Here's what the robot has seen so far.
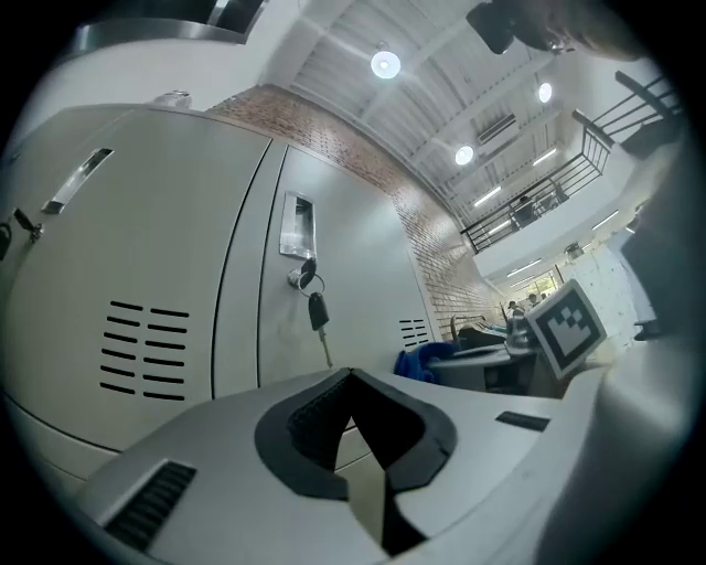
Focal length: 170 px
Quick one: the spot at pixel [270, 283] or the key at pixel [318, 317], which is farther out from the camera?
the spot at pixel [270, 283]
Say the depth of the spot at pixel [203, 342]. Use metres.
about 0.087 m
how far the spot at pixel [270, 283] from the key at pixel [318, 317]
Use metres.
about 0.058 m
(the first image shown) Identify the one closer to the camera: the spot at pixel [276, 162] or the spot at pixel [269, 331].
the spot at pixel [269, 331]
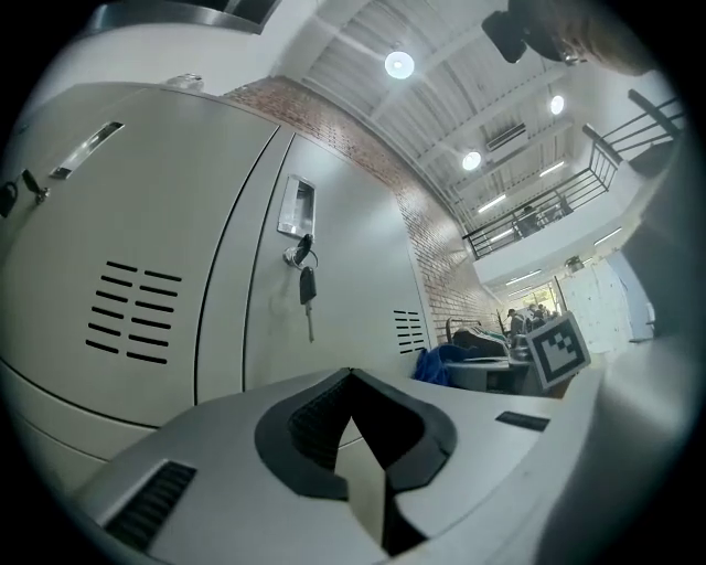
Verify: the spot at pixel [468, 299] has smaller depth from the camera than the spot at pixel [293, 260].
no
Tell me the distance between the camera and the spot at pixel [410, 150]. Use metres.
about 3.218 m
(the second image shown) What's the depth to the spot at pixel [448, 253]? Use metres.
about 2.303 m
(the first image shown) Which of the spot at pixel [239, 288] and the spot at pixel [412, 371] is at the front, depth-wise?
the spot at pixel [239, 288]
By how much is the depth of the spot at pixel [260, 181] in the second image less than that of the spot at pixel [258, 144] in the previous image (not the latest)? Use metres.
0.043 m
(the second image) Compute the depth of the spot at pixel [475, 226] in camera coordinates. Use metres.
about 4.268 m
